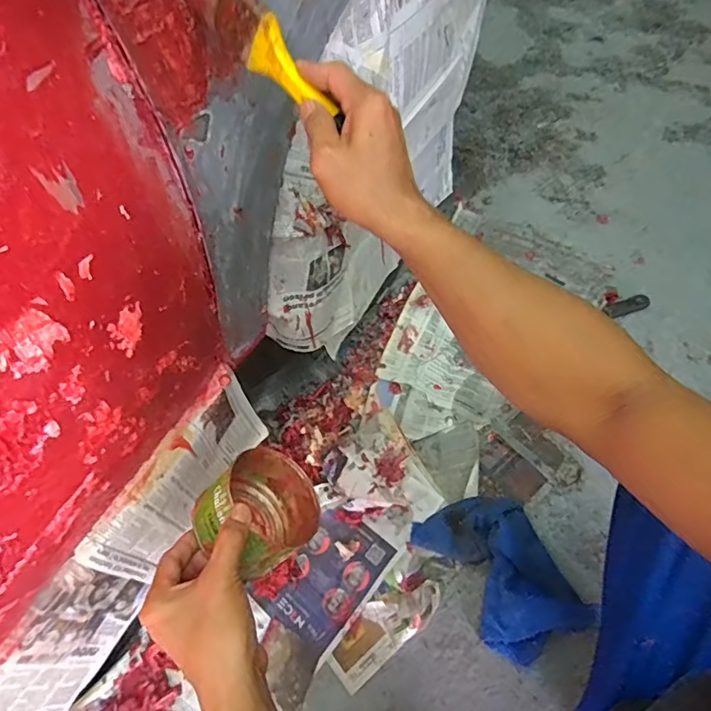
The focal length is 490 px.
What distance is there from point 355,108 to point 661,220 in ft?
3.716

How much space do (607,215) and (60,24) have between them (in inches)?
47.85

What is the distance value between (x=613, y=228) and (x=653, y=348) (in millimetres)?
353

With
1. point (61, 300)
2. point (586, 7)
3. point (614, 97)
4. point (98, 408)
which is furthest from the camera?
point (586, 7)

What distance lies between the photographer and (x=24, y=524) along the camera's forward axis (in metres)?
0.467

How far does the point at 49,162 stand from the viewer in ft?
1.178

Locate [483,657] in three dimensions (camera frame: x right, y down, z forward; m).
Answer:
(0.197, 0.465, 0.759)

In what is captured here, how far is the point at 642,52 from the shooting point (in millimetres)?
1607

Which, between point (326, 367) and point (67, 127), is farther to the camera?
point (326, 367)

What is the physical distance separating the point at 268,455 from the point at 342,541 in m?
0.434

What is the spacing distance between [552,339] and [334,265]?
48.6 centimetres

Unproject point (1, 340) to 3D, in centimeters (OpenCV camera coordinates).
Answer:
(-26.8, -1.2, 37.3)

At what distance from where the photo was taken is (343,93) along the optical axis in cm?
35.2

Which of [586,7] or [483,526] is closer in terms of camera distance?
[483,526]

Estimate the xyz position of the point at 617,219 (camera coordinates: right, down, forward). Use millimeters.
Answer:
(644, -333, 1211)

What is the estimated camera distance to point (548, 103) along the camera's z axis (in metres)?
1.471

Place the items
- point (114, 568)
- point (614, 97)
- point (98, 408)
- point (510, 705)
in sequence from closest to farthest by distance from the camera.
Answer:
point (98, 408), point (114, 568), point (510, 705), point (614, 97)

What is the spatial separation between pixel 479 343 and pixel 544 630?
0.579 meters

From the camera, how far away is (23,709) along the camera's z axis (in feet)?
1.963

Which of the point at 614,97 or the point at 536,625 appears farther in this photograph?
the point at 614,97

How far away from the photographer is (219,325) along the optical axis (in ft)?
2.063

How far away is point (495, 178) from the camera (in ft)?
4.322

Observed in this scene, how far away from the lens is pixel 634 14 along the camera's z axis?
1738 mm
